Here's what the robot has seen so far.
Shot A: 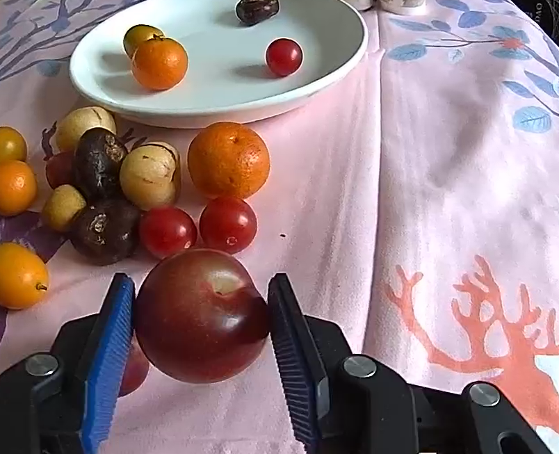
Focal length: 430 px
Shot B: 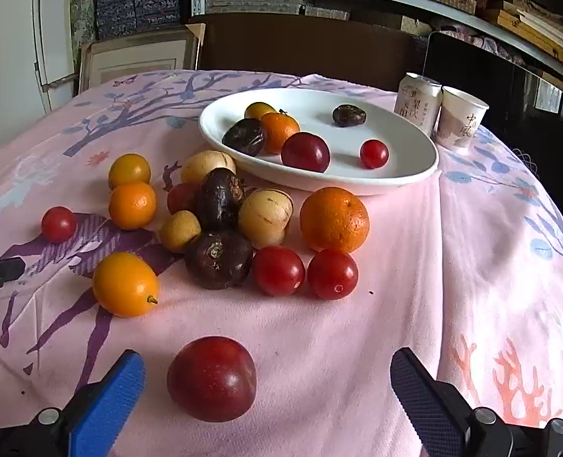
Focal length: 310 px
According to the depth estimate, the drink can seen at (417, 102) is 37 centimeters from the camera.
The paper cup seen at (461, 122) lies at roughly 36 centimeters from the camera.
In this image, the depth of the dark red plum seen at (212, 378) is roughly 10 centimeters.
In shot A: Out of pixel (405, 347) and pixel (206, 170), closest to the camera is pixel (405, 347).
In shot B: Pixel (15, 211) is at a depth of 23 centimeters.
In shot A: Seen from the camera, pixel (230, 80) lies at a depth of 33 centimeters.
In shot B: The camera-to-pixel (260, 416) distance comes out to 12 centimeters.
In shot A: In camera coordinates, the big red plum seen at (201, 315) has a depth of 11 centimeters.
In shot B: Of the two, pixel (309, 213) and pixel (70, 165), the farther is pixel (70, 165).
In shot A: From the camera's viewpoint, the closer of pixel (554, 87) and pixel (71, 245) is pixel (71, 245).
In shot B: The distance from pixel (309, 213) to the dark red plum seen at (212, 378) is 12 centimeters.
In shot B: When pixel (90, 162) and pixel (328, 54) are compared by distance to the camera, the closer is pixel (90, 162).
